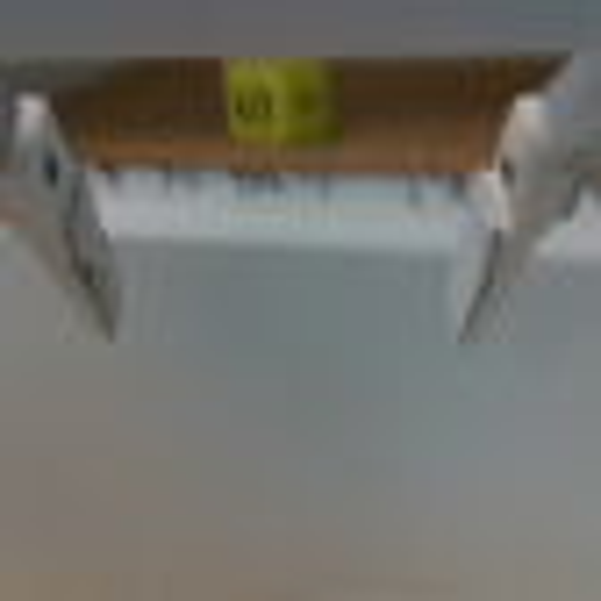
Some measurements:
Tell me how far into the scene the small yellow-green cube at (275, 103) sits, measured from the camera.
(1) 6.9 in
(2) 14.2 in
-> (2)
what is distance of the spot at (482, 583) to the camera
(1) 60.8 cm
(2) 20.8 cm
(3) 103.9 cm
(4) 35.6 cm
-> (4)
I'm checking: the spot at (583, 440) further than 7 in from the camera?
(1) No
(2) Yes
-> (2)
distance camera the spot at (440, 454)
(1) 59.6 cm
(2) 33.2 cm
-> (2)
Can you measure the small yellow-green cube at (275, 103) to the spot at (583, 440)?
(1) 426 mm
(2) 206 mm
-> (2)
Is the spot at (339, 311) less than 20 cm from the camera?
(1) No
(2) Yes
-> (1)
